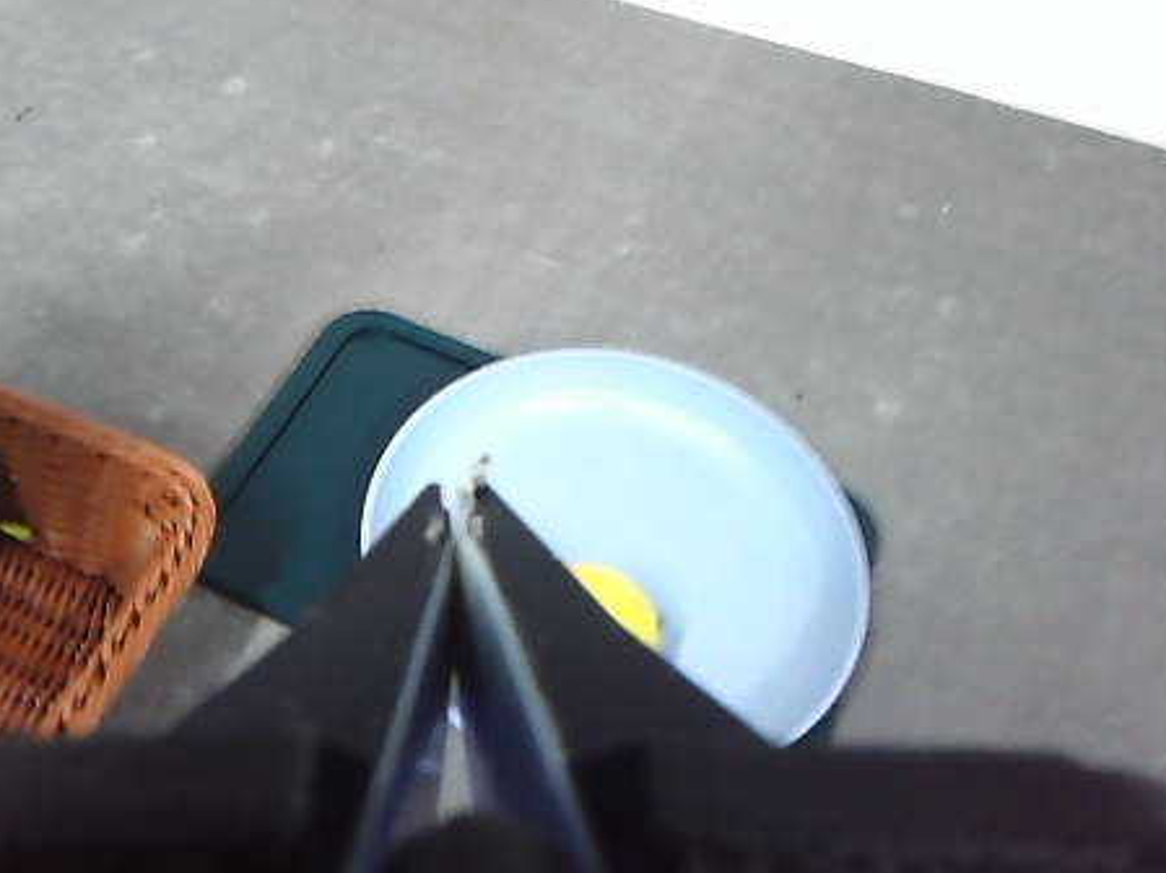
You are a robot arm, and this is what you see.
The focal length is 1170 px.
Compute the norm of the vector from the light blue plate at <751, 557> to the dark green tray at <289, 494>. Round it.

roughly 19 cm

